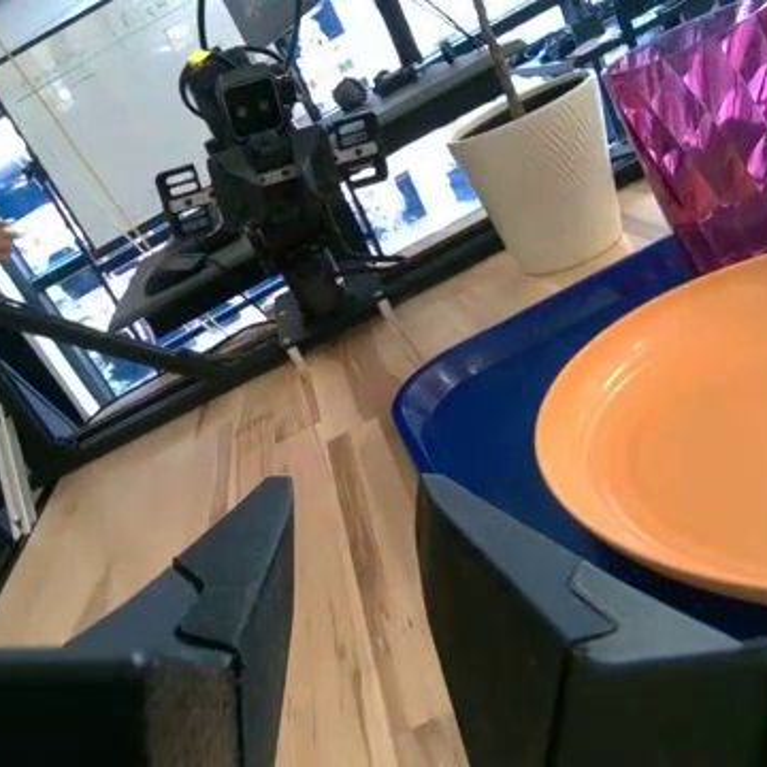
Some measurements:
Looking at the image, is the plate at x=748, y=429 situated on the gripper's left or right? Right, I think.
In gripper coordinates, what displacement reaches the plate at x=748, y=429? Shift 0.205 metres to the right, 0.079 metres down and 0.204 metres forward.
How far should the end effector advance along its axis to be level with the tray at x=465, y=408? Approximately 0.360 metres.
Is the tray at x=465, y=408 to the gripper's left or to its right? My answer: right.
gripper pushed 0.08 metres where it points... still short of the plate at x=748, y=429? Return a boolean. true
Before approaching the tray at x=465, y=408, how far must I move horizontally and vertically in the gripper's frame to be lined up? Aligning the claw with the tray at x=465, y=408 in the tool frame takes 0.109 metres to the right and 0.133 metres down.
